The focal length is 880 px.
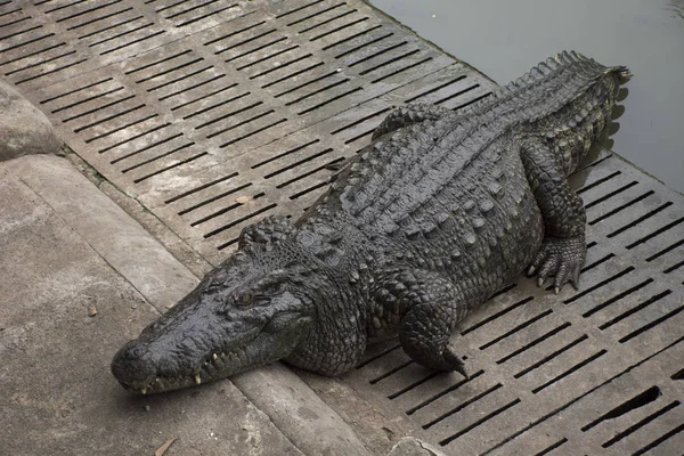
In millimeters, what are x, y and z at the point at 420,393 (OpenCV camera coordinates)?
(397, 844, 4504)

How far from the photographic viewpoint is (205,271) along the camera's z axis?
501cm

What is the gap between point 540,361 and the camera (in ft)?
15.3

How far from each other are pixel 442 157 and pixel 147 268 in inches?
68.2

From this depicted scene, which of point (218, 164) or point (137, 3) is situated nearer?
point (218, 164)

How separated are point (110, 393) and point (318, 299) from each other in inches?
42.9

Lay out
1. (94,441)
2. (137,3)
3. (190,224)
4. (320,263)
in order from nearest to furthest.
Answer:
(94,441) → (320,263) → (190,224) → (137,3)

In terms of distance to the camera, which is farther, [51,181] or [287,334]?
[51,181]

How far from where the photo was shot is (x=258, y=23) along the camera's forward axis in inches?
275

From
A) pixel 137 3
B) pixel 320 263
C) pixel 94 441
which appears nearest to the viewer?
pixel 94 441

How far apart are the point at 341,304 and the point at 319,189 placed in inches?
53.6

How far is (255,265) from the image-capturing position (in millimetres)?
4336

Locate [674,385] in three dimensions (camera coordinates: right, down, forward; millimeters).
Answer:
(1702, 808, 4531)

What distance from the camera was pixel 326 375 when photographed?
4520 mm

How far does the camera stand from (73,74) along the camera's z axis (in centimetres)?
648

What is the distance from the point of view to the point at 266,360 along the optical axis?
421 centimetres

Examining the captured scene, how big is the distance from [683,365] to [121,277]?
294 centimetres

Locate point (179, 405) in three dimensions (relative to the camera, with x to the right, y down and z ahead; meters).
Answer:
(-0.71, 0.77, 3.87)

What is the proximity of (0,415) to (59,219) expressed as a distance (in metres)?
1.30

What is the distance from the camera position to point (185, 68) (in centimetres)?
656

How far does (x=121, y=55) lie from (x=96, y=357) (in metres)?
3.27

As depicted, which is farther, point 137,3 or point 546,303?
point 137,3

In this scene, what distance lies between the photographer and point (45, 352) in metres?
4.06
